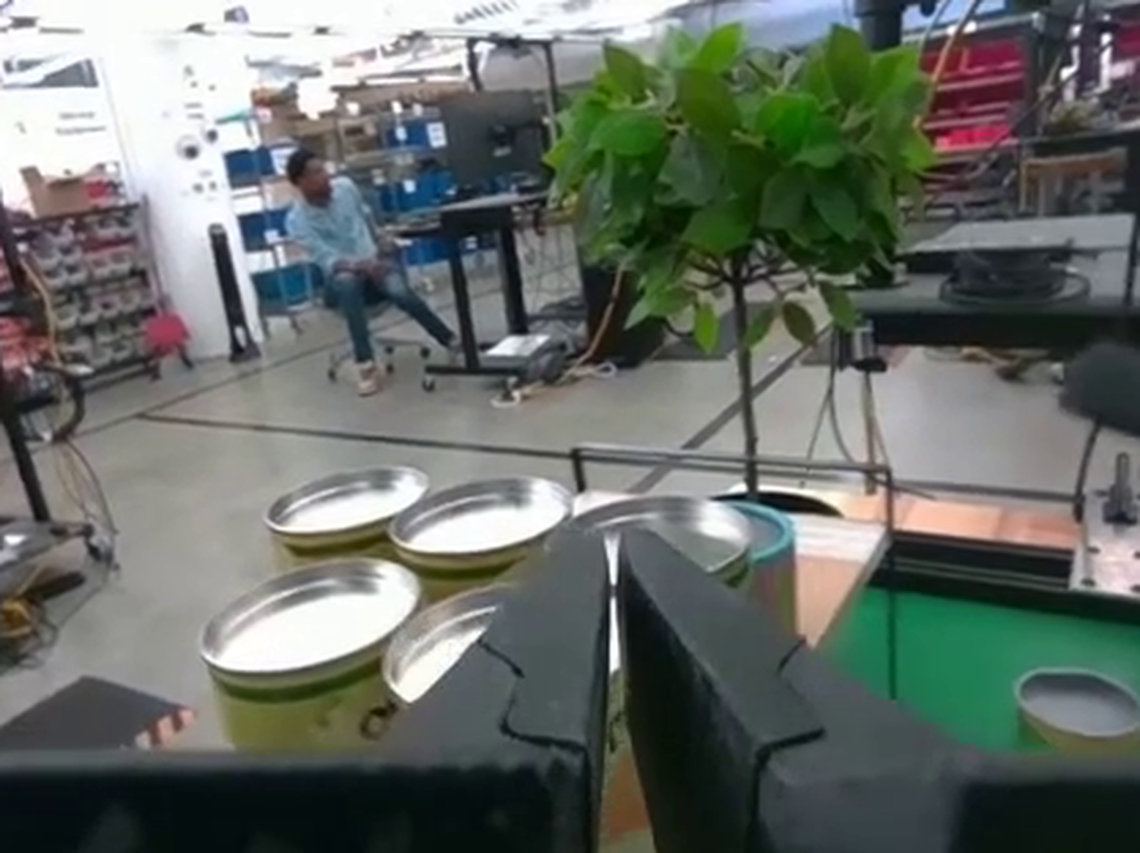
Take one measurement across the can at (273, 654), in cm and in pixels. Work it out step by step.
Actual size ≈ 5.2 cm
Endpoints: (203, 654), (384, 654)
Apparent size = 384 - 203 = 181 px
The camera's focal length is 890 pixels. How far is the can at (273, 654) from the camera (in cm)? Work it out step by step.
Depth = focal length · actual size / apparent size = 890 · 5.2 / 181 = 25.6 cm
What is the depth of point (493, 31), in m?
5.142
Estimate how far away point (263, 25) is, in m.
5.065
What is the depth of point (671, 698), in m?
0.077
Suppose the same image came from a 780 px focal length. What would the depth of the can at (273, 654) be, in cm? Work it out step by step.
Depth = focal length · actual size / apparent size = 780 · 5.2 / 181 = 22.4 cm
